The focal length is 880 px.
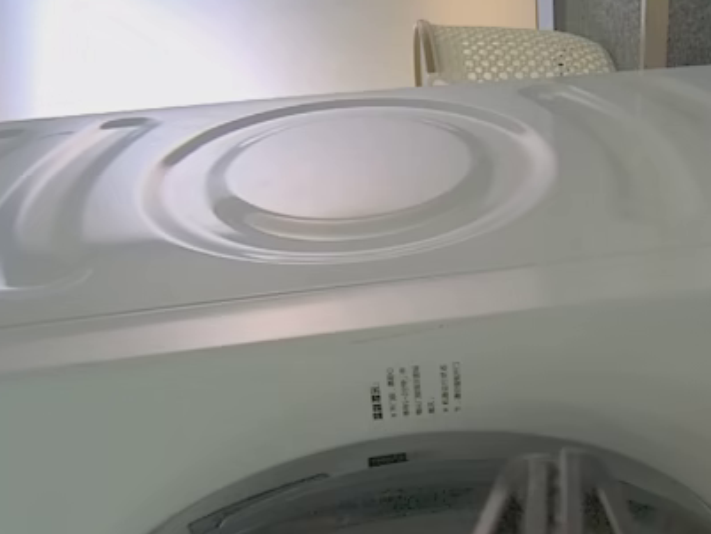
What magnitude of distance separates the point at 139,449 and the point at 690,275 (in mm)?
300

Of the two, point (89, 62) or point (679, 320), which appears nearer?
point (679, 320)

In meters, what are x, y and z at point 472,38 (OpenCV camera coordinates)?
(0.143, -0.278, 1.094)

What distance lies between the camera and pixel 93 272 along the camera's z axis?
509 mm

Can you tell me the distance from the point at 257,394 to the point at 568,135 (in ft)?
1.01

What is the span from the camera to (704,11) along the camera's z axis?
3.389 feet

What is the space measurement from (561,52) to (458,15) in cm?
34.1

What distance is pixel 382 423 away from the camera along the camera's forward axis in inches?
18.47

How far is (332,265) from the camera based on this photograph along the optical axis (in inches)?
19.18

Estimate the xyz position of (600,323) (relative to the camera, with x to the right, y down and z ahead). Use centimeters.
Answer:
(12.6, 2.9, 44.6)

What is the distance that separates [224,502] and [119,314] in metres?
0.11

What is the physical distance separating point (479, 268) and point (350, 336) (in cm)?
7.7

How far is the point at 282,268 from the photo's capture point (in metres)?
0.49

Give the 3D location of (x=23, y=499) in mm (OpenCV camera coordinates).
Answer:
(-167, 120, 482)

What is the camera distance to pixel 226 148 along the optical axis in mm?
633

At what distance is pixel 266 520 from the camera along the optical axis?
450mm

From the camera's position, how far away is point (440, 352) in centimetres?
44.8

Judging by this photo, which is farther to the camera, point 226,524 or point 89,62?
point 89,62

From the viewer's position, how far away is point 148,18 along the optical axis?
1.38 metres

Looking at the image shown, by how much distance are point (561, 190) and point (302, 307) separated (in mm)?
185
